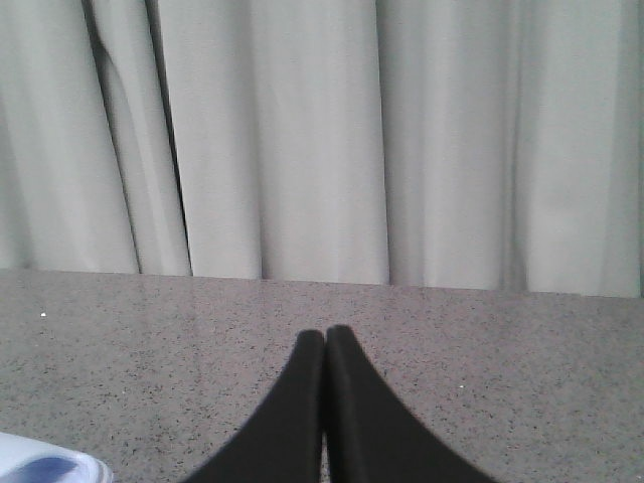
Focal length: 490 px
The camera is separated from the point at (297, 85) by 59cm.
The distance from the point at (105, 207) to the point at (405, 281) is 40cm.
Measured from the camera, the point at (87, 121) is 62cm away.
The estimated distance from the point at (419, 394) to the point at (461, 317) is 15cm.
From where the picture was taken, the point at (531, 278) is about 61cm away.
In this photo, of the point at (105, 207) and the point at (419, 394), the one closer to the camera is the point at (419, 394).
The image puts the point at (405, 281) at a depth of 64cm.
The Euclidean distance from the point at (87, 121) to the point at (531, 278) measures 58cm.
